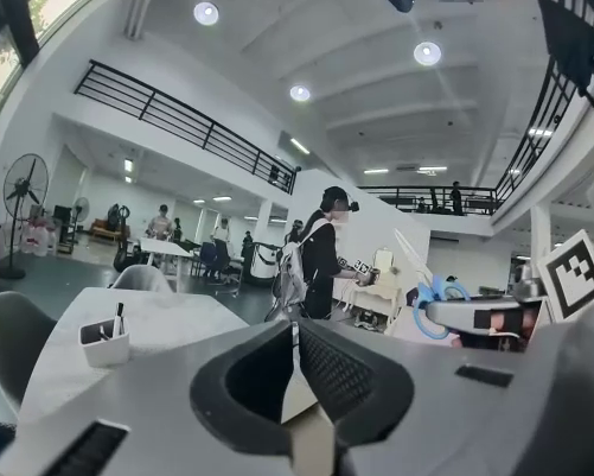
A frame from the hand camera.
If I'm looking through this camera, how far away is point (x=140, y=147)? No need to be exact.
About 8 feet
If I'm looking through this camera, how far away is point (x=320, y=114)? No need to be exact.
About 18 feet
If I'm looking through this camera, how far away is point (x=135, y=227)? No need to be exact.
About 19 feet
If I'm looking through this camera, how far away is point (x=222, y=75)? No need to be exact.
About 11 feet
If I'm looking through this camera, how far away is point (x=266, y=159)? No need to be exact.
About 16 feet
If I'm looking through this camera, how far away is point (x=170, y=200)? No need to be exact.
About 21 feet
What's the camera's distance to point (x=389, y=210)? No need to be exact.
About 12 feet
